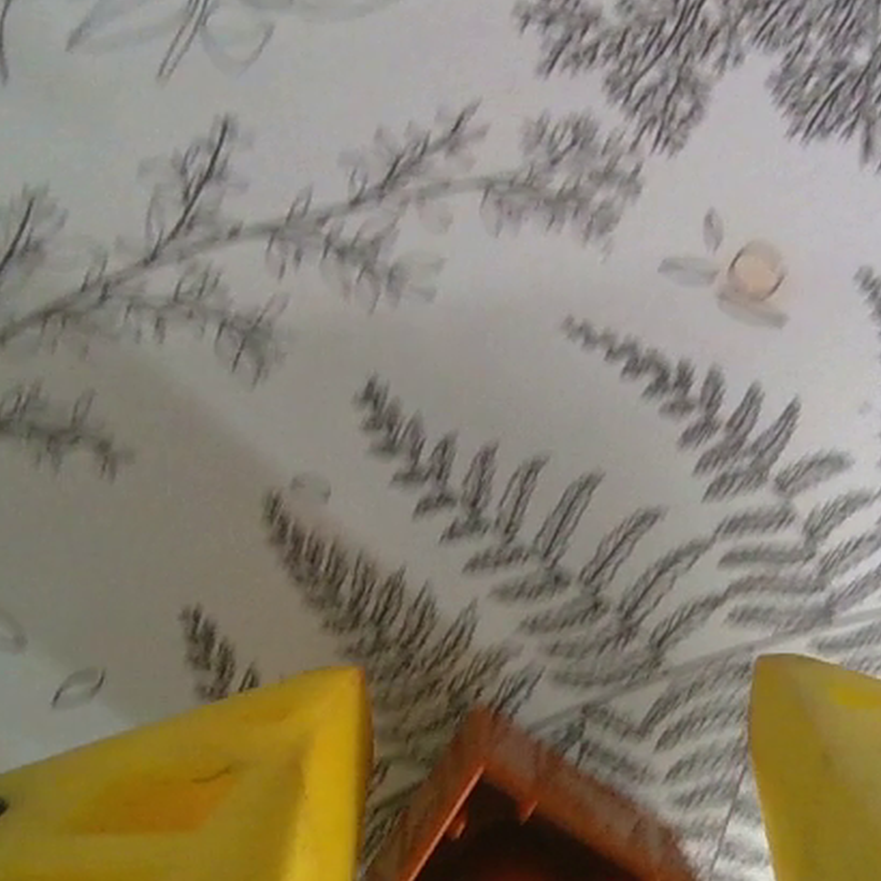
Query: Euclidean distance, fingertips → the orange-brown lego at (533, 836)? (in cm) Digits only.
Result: 1.5
